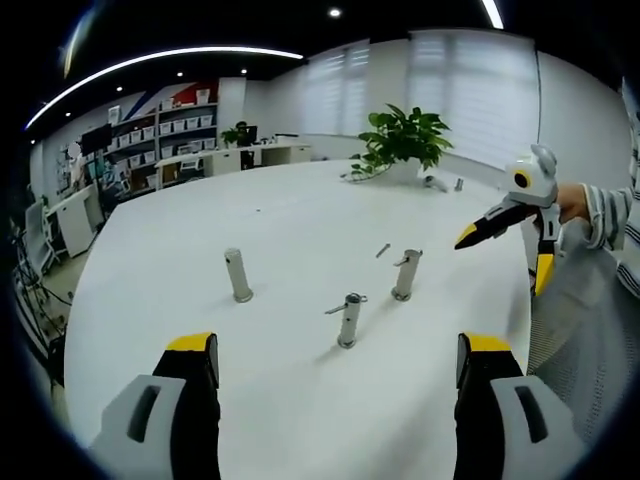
The distance from the camera to the point at (x=259, y=210) is 48.8 centimeters.
From the camera's viewpoint, the closer of the point at (x=215, y=305) and the point at (x=474, y=349) is the point at (x=474, y=349).
The range from the camera to the point at (x=475, y=103) is 158.8 centimeters.
The distance from the camera to the point at (x=328, y=274) is 29.6 centimeters.
